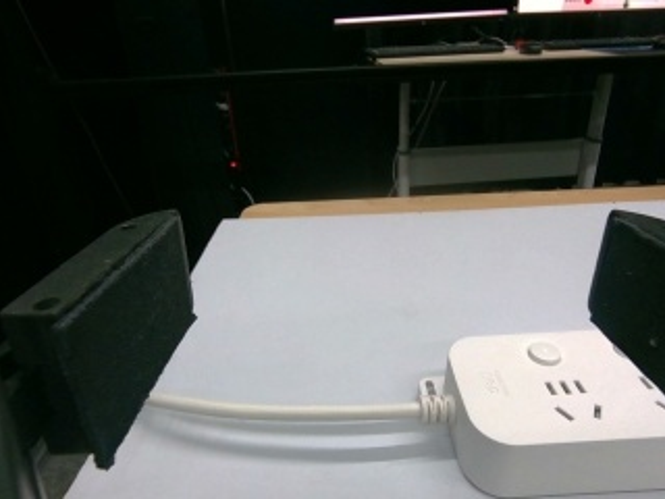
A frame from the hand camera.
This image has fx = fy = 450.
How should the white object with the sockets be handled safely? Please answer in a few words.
Grip its casing, not the cable.
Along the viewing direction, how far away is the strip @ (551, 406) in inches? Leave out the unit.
7.5
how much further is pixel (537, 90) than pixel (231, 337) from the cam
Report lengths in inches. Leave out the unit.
68.7
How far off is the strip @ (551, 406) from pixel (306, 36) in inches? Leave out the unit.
73.2
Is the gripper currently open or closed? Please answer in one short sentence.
The gripper is open, with its two jaws held well apart.
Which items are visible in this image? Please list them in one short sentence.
A white power strip with a cable, a pale tabletop, two dark gripper jaws, and a desk with monitors and keyboards in the background are visible.
